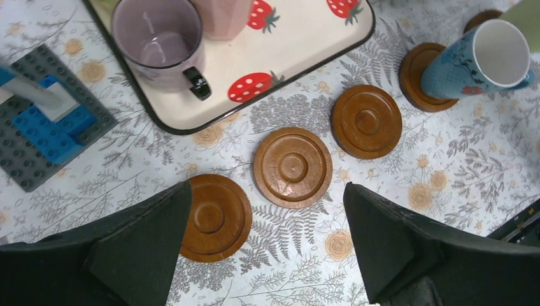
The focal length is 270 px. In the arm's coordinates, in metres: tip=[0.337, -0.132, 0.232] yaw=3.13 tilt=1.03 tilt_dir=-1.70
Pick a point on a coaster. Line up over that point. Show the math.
Coaster: at (291, 160)
Spot straight below the gripper: (240, 194)
Error right in the picture: about 0.069 m
Error up in the picture: about 0.045 m
Picture right, in the arm's axes = (cos(yaw), sin(yaw)) = (cos(3.13), sin(3.13)) = (-1.000, 0.012)
Picture up, in the arm's axes = (-sin(yaw), cos(yaw)) = (-0.012, -1.000)
Move = error right * picture right + error up * picture up = 0.069 * (-1.000, 0.012) + 0.045 * (-0.012, -1.000) = (-0.070, -0.044) m
Goal = tip + move = (0.337, -0.132) + (-0.070, -0.044) = (0.267, -0.176) m
Distance to move = sqrt((-0.070)^2 + (-0.044)^2) = 0.083 m
Lined up already (within 0.02 m)? 0.083 >= 0.02, so no
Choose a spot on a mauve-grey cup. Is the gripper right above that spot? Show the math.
Mauve-grey cup: at (156, 27)
Spot straight below the gripper: (240, 194)
Error right in the picture: about -0.107 m
Error up in the picture: about 0.203 m
Picture right, in the arm's axes = (cos(yaw), sin(yaw)) = (cos(3.13), sin(3.13)) = (-1.000, 0.012)
Picture up, in the arm's axes = (-sin(yaw), cos(yaw)) = (-0.012, -1.000)
Move = error right * picture right + error up * picture up = -0.107 * (-1.000, 0.012) + 0.203 * (-0.012, -1.000) = (0.105, -0.204) m
Goal = tip + move = (0.337, -0.132) + (0.105, -0.204) = (0.442, -0.336) m
Distance to move = sqrt(0.105^2 + (-0.204)^2) = 0.229 m
Lined up (within 0.02 m)? 0.229 >= 0.02, so no
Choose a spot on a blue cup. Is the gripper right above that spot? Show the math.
Blue cup: at (493, 48)
Spot straight below the gripper: (240, 194)
Error right in the picture: about 0.312 m
Error up in the picture: about 0.183 m
Picture right, in the arm's axes = (cos(yaw), sin(yaw)) = (cos(3.13), sin(3.13)) = (-1.000, 0.012)
Picture up, in the arm's axes = (-sin(yaw), cos(yaw)) = (-0.012, -1.000)
Move = error right * picture right + error up * picture up = 0.312 * (-1.000, 0.012) + 0.183 * (-0.012, -1.000) = (-0.314, -0.179) m
Goal = tip + move = (0.337, -0.132) + (-0.314, -0.179) = (0.023, -0.311) m
Distance to move = sqrt((-0.314)^2 + (-0.179)^2) = 0.361 m
Lined up (within 0.02 m)? 0.361 >= 0.02, so no
